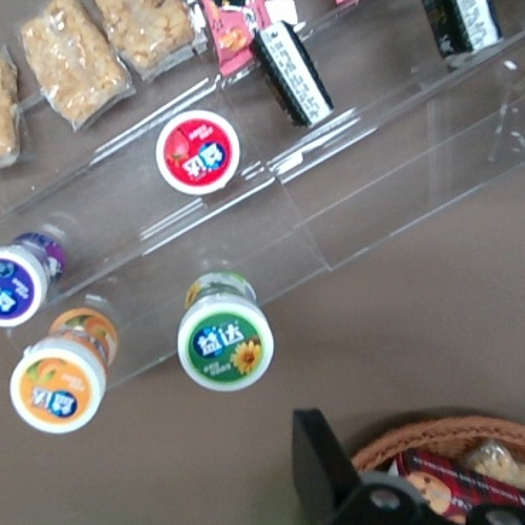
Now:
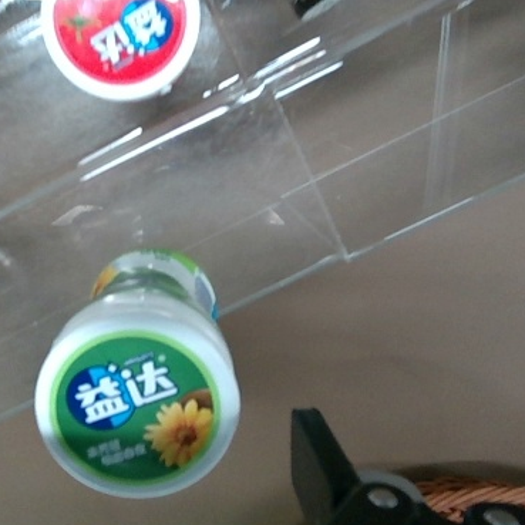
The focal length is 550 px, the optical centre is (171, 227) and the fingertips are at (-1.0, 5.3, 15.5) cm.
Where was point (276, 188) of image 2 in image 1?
[283, 232]
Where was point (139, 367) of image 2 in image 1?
[226, 327]
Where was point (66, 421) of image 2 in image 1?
[193, 355]
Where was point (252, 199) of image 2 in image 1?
[270, 238]
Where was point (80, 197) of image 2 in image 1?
[175, 245]
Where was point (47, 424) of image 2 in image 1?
[184, 357]
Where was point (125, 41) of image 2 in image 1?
[201, 165]
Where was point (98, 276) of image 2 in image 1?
[189, 288]
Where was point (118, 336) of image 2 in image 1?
[215, 313]
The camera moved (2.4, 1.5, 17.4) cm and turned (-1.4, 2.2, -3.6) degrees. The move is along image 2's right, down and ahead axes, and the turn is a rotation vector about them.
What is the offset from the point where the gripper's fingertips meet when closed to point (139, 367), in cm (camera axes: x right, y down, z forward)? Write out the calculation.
Match in image 1: (226, 327)
Lens distortion: small
Corrected for the turn = (226, 327) rotated by (1.4, -2.2, 3.6) degrees = (199, 315)
Parallax in x = 199 - 139 = 60 px
Pixels from centre = 199 - 171 = 28 px
Depth = (focal length × move right - pixels from centre × move ahead) / parallax = (550 × 2.4 - 28 × 17.4) / 60 = (1320 - 487.2) / 60 = 832.8 / 60 = 13.9 cm
Right of the camera = (x - centre x) × depth / focal length = (139 - 171) × 13.9 / 550 = -0.8 cm
Down from the camera = (y - centre y) × depth / focal length = (367 - 227) × 13.9 / 550 = 3.5 cm
Offset = (right, down, depth) - fingertips = (-0.8, 3.5, 13.9) - (-1.0, 5.3, 15.5) = (0.2, -1.8, -1.6) cm
Between the fingers? no
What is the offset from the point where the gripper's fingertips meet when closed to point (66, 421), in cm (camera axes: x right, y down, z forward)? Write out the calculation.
Match in image 1: (193, 355)
Lens distortion: small
Corrected for the turn = (193, 355) rotated by (1.4, -2.2, 3.6) degrees = (164, 341)
Parallax in x = 164 - 66 = 98 px
Pixels from centre = 164 - 171 = -7 px
Depth = (focal length × move right - pixels from centre × move ahead) / parallax = (550 × 2.4 - (-7) × 17.4) / 98 = (1320 - (-121.8)) / 98 = 1441.8 / 98 = 14.7 cm
Right of the camera = (x - centre x) × depth / focal length = (66 - 171) × 14.7 / 550 = -2.8 cm
Down from the camera = (y - centre y) × depth / focal length = (421 - 227) × 14.7 / 550 = 5.2 cm
Offset = (right, down, depth) - fingertips = (-2.8, 5.2, 14.7) - (-1.0, 5.3, 15.5) = (-1.8, -0.1, -0.8) cm
Between the fingers? yes
